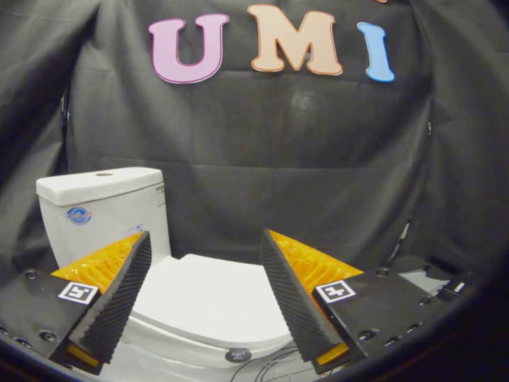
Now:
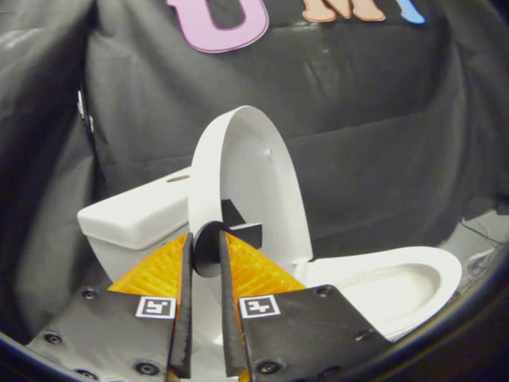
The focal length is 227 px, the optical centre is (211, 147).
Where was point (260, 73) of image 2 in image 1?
[201, 106]
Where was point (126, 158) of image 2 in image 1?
[85, 150]
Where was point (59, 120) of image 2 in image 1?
[44, 109]
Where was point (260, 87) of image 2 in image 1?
[198, 118]
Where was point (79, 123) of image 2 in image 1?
[58, 115]
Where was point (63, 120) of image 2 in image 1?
[47, 110]
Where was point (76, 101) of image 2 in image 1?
[60, 96]
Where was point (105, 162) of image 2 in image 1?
[70, 149]
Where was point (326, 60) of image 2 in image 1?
[269, 105]
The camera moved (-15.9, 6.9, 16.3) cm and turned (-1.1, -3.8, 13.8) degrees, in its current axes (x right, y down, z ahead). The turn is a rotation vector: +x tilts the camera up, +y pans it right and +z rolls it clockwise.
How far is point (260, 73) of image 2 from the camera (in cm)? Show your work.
Match in image 1: (201, 106)
Lens distortion: too large to triangulate
Estimated depth ≈ 59.3 cm
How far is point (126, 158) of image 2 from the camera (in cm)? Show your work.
Match in image 1: (85, 150)
Lens distortion: too large to triangulate
Estimated depth ≈ 64.6 cm
